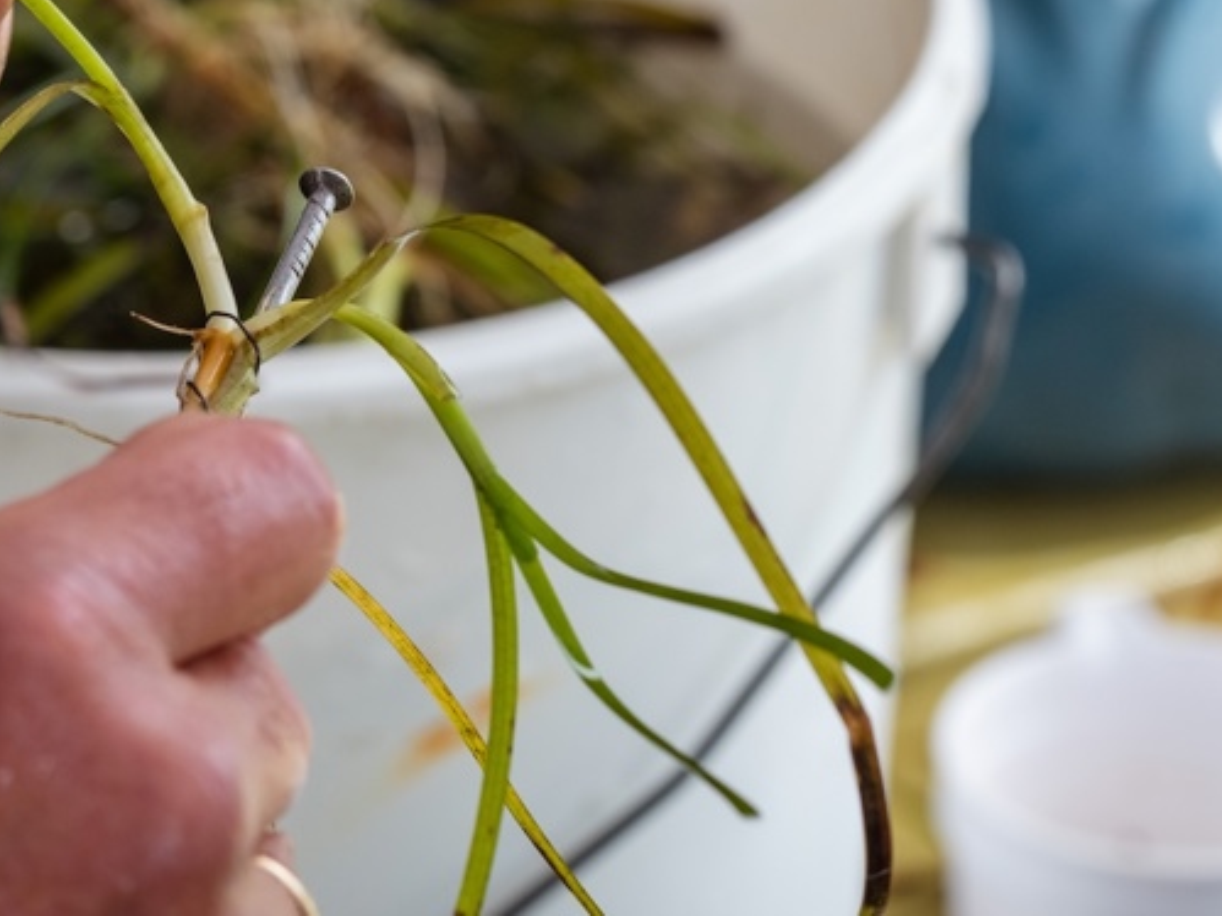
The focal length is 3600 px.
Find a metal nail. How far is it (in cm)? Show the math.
Location: (307, 231)
Edge pixels: (268, 309), (336, 170)
Size in the image = √((336 − 268)² + (309 − 170)²) = 155 px
True size ≈ 2.0 cm
Depth = focal length × true size ÷ size in the image = 3600 × 2.0 ÷ 155 = 46.5 cm
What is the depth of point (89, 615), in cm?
39.9
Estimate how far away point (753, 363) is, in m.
0.638
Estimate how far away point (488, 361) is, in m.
0.591
